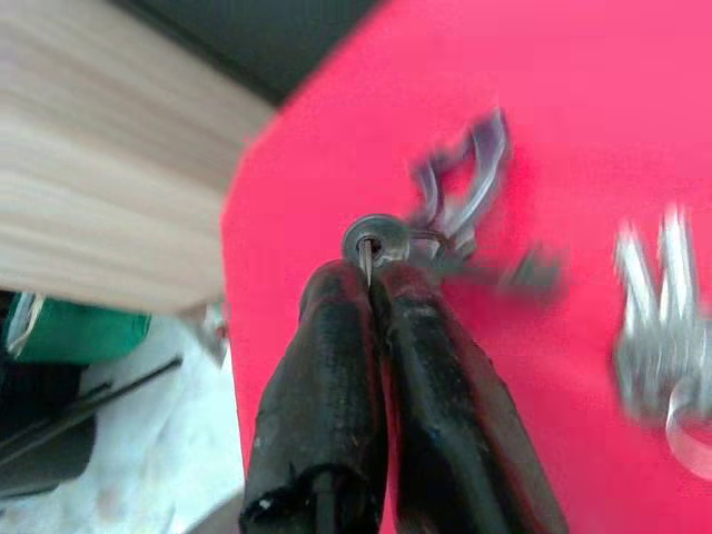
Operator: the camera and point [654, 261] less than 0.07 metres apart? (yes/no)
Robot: no
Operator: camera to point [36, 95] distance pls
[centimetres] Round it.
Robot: The depth of point [36, 95] is 42 centimetres.
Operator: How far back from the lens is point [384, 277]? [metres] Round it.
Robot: The range from the camera to point [384, 277] is 0.09 metres.
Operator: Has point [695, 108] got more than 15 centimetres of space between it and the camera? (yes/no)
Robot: no
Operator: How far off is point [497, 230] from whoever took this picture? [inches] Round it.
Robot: The camera is separated from point [497, 230] by 5 inches.
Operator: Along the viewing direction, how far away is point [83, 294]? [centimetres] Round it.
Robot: The estimated depth of point [83, 294] from the camera is 87 centimetres.
